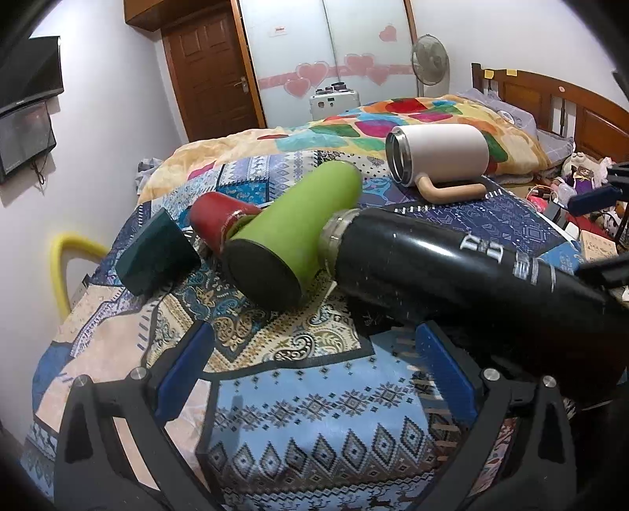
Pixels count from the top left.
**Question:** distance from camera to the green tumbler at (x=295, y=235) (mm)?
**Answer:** approx. 160 millimeters

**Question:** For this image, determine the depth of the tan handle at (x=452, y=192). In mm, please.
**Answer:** approx. 246 millimeters

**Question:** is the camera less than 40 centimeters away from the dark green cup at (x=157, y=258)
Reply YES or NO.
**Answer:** YES

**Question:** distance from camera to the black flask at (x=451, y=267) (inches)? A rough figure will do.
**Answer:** approx. 4 inches

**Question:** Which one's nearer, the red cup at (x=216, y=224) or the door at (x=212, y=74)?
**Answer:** the red cup

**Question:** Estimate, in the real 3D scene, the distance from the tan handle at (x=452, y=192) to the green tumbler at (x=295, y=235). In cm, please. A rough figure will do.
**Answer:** approx. 20 centimeters

